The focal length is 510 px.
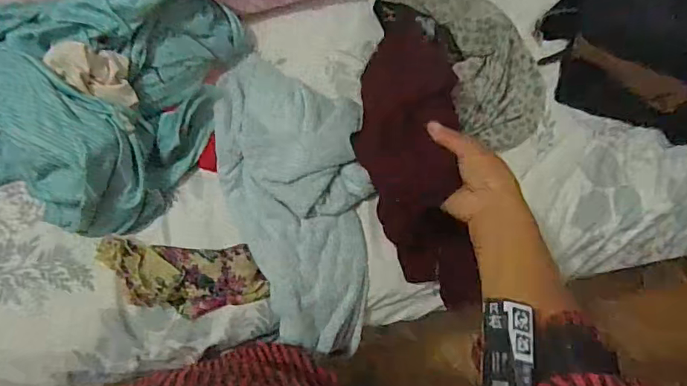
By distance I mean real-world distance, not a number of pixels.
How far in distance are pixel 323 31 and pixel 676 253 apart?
72.7cm

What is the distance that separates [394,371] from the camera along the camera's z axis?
1.305m

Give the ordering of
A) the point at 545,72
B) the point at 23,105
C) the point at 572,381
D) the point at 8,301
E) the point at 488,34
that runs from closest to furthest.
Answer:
the point at 572,381 → the point at 23,105 → the point at 8,301 → the point at 488,34 → the point at 545,72

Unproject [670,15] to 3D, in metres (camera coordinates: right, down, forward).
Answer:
(0.551, -0.301, 0.932)

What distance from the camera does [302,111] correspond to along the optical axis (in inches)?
28.49

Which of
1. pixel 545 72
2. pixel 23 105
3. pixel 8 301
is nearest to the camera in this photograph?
pixel 23 105

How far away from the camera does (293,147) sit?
710mm

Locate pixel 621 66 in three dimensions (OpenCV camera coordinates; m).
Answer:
(0.449, -0.206, 0.886)

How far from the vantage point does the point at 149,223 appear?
70.0 cm

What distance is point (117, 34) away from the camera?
0.643 m

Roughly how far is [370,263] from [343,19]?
1.280 ft

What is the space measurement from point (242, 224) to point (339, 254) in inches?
5.79

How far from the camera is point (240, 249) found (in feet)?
2.379

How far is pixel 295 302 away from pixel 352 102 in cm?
30.3

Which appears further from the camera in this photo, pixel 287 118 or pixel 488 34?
pixel 488 34

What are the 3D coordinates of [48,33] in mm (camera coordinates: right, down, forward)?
(-376, -203, 628)

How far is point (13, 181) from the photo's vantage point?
676mm

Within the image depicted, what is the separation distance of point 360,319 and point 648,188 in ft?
1.761

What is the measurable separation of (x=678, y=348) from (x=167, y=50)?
6.008ft

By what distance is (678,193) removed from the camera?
0.923 metres

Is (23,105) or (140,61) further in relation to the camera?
(140,61)

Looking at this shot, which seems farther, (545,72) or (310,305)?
(545,72)

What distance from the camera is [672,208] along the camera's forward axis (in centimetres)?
89.8
